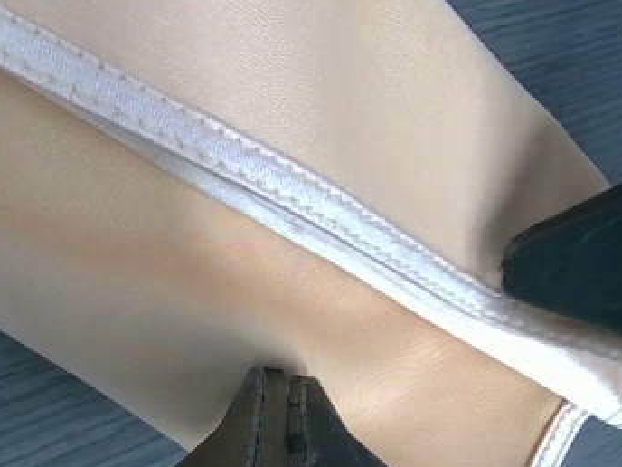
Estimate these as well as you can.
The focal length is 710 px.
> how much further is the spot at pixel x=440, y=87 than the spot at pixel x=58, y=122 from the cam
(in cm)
3.1 cm
